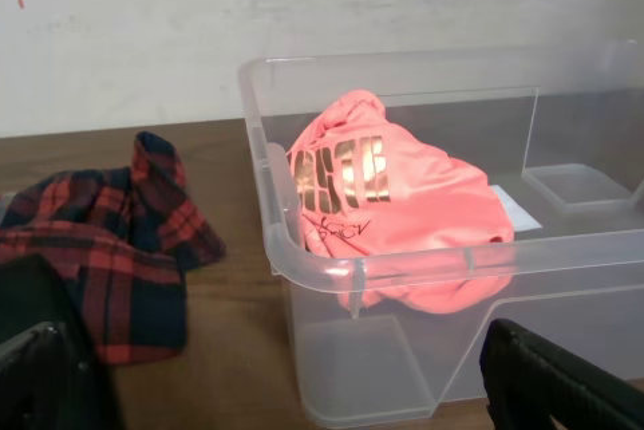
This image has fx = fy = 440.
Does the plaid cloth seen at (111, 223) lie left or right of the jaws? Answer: left
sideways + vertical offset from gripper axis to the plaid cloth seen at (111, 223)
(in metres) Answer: 0.119 metres left, then 0.098 metres down
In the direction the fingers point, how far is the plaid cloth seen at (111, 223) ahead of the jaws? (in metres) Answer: 0.219 metres
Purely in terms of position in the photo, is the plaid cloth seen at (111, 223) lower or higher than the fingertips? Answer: higher
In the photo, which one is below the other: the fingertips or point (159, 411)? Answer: point (159, 411)
